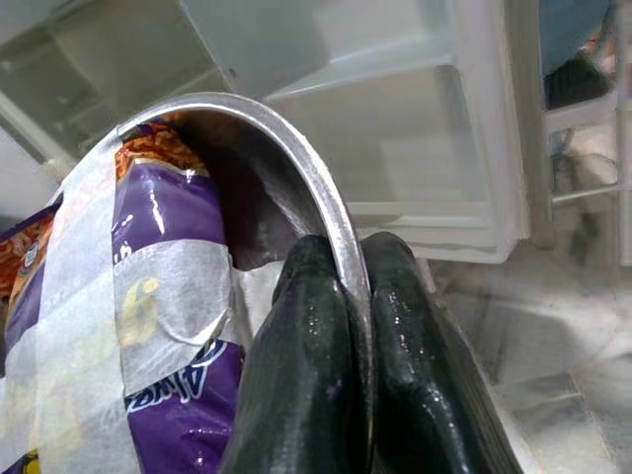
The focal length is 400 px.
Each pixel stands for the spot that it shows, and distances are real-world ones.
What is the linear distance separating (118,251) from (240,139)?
50 millimetres

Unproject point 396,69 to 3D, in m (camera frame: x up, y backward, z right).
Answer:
(0.210, -0.516, 0.104)

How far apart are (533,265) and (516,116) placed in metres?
0.583

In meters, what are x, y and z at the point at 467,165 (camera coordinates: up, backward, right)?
(0.099, -0.598, 0.227)

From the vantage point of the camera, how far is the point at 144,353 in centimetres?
9.5

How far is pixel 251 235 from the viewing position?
0.142 m

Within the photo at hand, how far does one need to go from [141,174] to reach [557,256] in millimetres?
1046

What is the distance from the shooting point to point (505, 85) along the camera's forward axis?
1.542ft

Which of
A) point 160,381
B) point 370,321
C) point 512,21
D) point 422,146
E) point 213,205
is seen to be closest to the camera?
point 370,321

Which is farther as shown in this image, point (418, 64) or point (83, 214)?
point (418, 64)

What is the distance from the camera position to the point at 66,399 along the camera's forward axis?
0.102 meters

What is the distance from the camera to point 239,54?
0.593 m

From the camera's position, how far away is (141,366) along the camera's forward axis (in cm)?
9.4

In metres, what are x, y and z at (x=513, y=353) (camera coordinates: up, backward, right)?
(-0.256, -0.840, 0.415)

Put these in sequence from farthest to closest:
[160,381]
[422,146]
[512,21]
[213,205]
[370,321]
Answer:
[422,146], [512,21], [213,205], [160,381], [370,321]

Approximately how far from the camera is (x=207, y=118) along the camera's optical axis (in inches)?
5.08

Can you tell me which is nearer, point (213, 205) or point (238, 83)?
point (213, 205)

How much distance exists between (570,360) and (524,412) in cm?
14.4

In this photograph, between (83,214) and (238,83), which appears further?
(238,83)

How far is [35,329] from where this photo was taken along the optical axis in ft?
0.396

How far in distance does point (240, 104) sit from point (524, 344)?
35.64 inches

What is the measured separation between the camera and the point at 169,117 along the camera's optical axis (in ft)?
0.437

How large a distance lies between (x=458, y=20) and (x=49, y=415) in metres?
0.494
